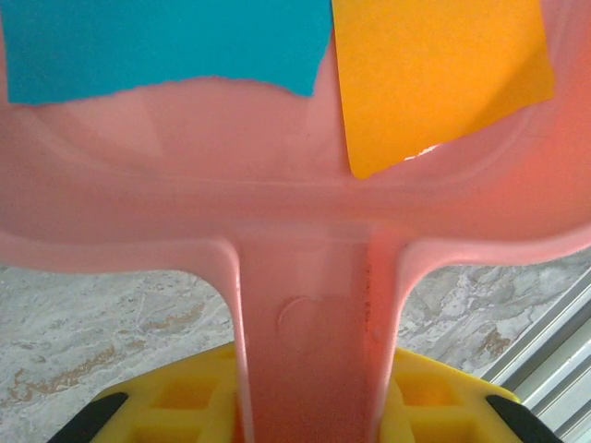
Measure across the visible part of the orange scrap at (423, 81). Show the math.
Actual span ≈ 4.8 cm
Opposite edges: (340, 89), (552, 71)
Span in the image = √((552 - 340)² + (89 - 71)²) = 213 px
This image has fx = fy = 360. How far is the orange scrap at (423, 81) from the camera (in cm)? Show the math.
Depth = focal length × actual span / span in the image = 360 × 4.8 / 213 = 8.1 cm
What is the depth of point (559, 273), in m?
0.209
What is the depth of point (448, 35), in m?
0.078
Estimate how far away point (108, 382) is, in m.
0.199
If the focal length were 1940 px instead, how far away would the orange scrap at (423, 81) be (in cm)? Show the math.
Depth = focal length × actual span / span in the image = 1940 × 4.8 / 213 = 43.7 cm
